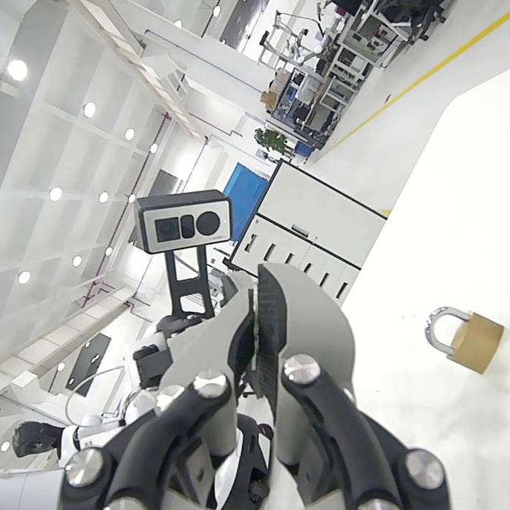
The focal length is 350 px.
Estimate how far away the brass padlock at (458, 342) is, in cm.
28.3
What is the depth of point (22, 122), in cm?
353.1
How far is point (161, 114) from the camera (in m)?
6.193
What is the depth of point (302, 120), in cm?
564.0
